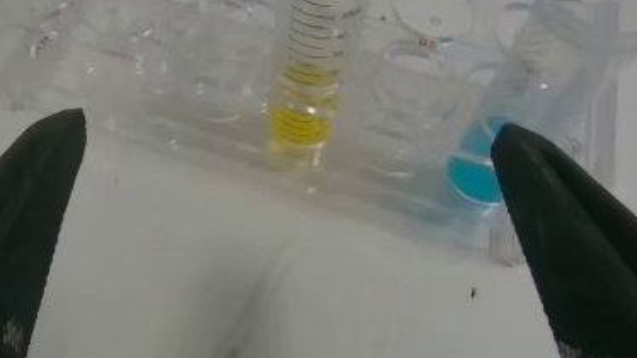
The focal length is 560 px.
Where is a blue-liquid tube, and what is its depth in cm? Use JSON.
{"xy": [603, 9], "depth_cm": 14.3}
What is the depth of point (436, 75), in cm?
24.8
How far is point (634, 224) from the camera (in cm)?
8.7
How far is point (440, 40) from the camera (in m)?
0.263
